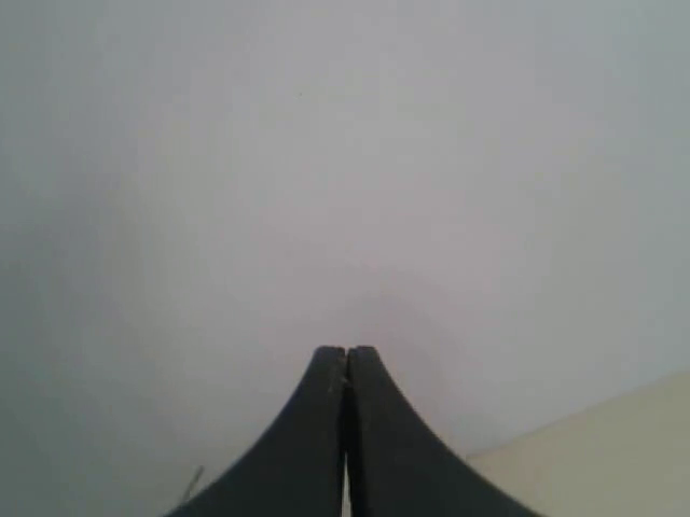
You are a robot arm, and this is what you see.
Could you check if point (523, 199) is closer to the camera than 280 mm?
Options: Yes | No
No
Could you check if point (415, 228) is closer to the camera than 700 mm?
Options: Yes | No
Yes
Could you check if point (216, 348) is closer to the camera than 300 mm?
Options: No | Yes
No
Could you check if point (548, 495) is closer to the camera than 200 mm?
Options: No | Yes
No
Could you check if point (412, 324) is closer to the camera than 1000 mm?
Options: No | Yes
Yes
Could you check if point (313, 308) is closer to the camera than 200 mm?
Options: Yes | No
No
